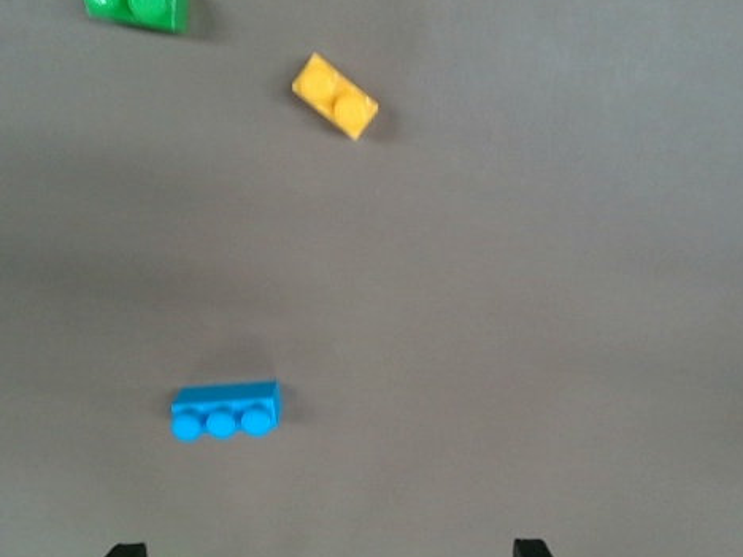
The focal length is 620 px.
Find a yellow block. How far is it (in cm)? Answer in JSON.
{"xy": [321, 86], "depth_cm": 45.4}
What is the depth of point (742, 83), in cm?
51.5
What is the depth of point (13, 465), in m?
0.629
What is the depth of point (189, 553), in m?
0.680
